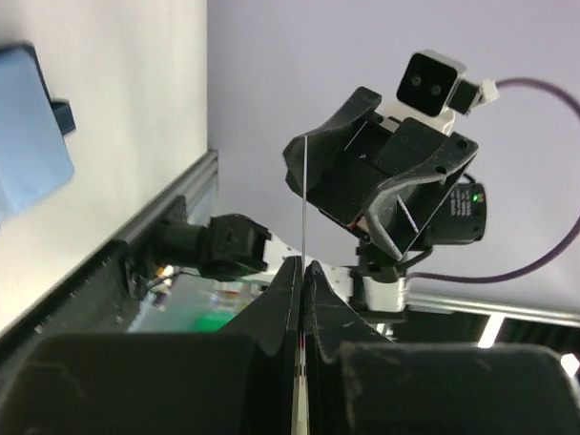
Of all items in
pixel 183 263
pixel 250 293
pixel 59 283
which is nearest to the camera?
pixel 59 283

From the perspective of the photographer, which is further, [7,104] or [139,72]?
[139,72]

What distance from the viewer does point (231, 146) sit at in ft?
2.581

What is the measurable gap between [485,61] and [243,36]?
433mm

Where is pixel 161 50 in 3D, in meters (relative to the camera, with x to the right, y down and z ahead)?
(-0.164, -0.214, 0.479)

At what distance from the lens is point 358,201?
0.277 meters

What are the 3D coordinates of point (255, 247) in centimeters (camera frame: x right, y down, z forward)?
(-4.6, 4.0, 50.0)

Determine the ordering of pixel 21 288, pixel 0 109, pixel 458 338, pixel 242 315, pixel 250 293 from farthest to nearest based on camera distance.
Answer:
pixel 458 338, pixel 250 293, pixel 21 288, pixel 0 109, pixel 242 315

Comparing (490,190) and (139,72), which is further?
(490,190)

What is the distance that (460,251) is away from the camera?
0.828 m

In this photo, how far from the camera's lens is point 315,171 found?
264 mm

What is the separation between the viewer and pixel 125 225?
450 millimetres

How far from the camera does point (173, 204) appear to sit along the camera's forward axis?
1.851 ft

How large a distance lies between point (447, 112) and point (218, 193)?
61.6 cm

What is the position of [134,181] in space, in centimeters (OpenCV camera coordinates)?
(-18.9, -4.4, 45.8)

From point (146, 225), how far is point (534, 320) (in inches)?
35.35

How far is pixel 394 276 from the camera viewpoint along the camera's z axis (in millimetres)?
401

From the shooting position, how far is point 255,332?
0.256ft

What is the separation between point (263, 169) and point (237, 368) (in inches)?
30.66

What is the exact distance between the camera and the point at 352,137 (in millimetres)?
288

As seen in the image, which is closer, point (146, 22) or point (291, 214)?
point (146, 22)

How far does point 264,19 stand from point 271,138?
8.55 inches

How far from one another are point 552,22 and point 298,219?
1.914 feet
